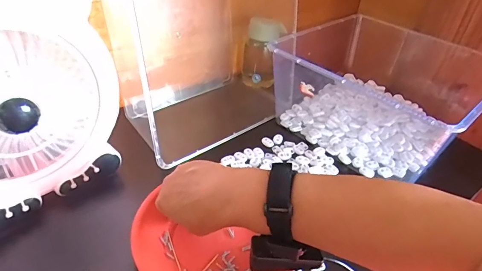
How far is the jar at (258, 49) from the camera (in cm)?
70.3
